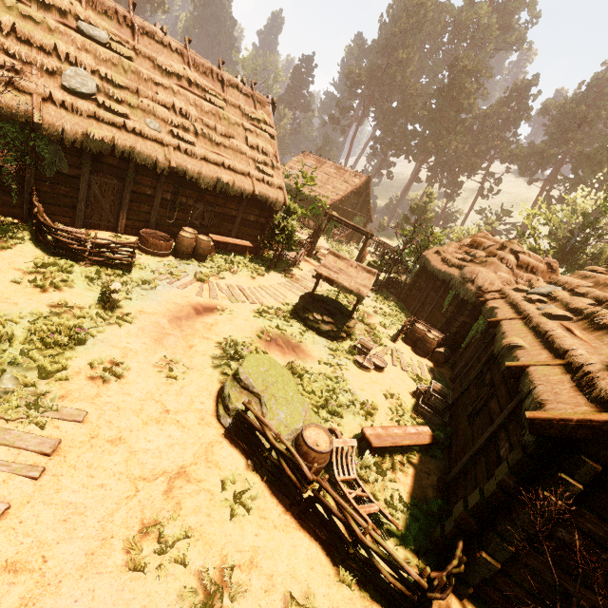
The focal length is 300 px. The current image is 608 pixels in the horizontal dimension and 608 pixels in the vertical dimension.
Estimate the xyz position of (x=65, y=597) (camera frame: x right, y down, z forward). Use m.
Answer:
(-2.80, 3.44, 3.57)

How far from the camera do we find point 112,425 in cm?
555

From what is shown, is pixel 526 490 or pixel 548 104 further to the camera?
pixel 548 104

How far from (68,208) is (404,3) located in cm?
6735

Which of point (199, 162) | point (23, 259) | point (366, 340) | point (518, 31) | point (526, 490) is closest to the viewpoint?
point (526, 490)

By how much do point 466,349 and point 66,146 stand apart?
56.2 feet

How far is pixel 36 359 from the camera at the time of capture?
229 inches

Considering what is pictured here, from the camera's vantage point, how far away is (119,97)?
10969mm

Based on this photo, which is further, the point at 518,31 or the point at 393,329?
the point at 518,31

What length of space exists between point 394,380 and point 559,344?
5.45 m

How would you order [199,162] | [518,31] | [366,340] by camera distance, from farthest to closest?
[518,31] → [199,162] → [366,340]

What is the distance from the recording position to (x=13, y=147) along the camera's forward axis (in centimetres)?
939

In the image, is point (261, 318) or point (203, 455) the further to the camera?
point (261, 318)

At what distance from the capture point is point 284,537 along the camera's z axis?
193 inches

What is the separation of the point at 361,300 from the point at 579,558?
7.92m

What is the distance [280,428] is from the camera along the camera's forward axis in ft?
20.8

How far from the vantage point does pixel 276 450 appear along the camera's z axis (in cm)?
548

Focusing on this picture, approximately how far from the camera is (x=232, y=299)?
11.6 meters

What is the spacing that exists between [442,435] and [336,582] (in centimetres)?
535

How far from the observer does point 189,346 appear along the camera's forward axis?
823 cm

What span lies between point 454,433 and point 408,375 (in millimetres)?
3111

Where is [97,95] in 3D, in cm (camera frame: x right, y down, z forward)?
(-717, -724, 1055)

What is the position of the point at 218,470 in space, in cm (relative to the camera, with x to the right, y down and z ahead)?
(-154, 298, 543)
